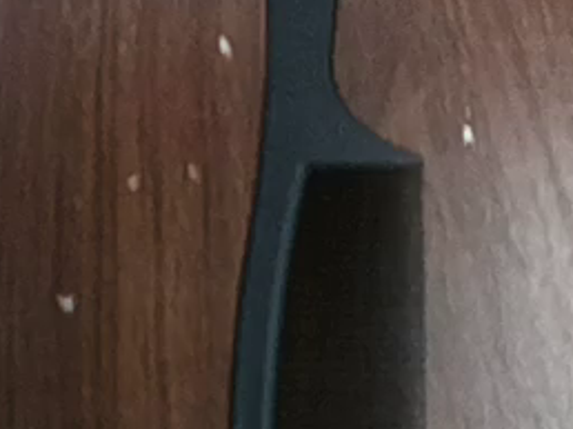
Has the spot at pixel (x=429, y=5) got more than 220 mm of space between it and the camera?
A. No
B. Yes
A
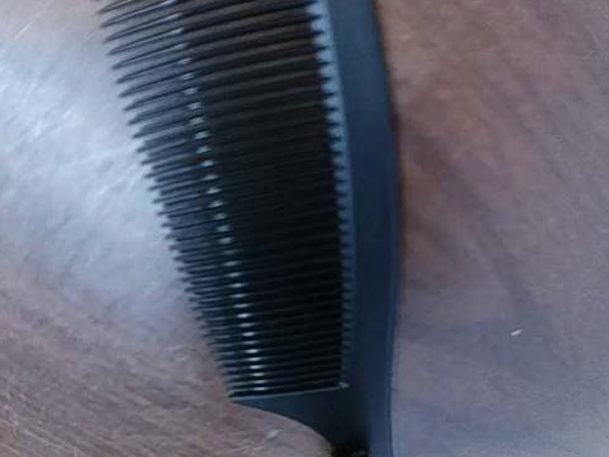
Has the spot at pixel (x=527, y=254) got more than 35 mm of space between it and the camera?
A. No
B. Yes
B
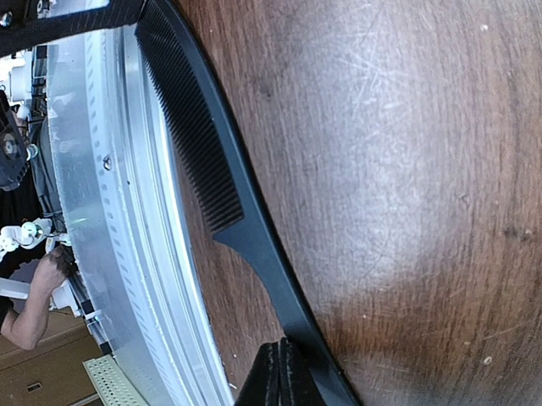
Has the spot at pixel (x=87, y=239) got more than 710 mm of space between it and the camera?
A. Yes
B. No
B
